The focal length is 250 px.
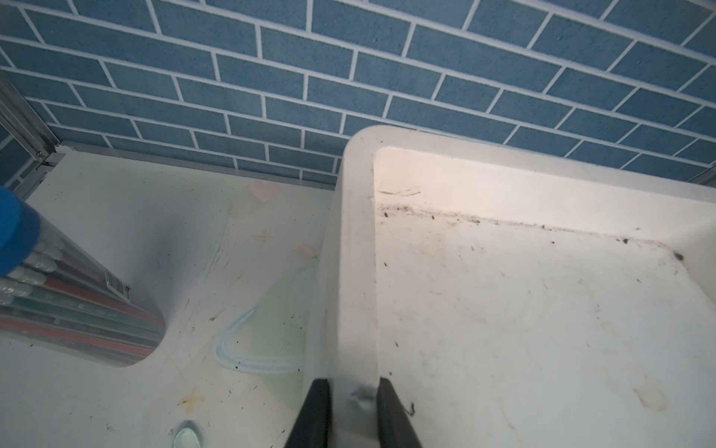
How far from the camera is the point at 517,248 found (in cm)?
16.3

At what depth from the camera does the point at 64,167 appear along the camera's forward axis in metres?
0.390

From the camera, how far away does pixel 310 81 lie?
1.138 feet

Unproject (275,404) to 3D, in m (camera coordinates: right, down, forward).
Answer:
(-0.086, 0.178, 0.291)

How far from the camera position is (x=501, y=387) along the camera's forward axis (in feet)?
0.407

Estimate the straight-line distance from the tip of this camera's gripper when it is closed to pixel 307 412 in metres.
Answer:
0.024

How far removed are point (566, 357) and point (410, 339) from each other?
0.286ft

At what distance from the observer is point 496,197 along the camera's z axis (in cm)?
15.6

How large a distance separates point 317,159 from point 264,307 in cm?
25.4

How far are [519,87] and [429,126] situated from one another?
0.400 feet

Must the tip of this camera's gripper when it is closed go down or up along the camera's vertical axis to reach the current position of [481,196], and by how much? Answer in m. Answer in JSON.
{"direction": "up", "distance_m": 0.076}

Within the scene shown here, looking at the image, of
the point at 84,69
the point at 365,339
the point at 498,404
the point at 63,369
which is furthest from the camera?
the point at 84,69

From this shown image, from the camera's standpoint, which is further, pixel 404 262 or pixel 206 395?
pixel 206 395

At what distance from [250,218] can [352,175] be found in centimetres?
32.8

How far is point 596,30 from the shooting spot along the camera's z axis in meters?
0.293

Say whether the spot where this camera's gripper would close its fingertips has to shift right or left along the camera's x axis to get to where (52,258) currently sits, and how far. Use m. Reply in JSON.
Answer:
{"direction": "left", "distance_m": 0.191}

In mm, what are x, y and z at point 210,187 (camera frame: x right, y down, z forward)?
(-235, -83, 422)

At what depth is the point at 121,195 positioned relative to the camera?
384 millimetres

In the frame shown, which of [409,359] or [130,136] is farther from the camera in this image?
[130,136]

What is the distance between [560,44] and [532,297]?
0.333 metres

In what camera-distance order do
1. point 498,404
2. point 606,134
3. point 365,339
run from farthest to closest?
point 606,134, point 498,404, point 365,339

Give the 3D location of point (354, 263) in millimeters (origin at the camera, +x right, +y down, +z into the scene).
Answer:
(2, 9, 101)

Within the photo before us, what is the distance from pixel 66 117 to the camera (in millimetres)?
402

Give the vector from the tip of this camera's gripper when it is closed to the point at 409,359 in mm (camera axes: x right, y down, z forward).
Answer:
(30, 6, 31)

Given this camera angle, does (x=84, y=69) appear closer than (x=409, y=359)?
No

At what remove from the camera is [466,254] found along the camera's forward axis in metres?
0.157

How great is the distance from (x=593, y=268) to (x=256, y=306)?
1.123 ft
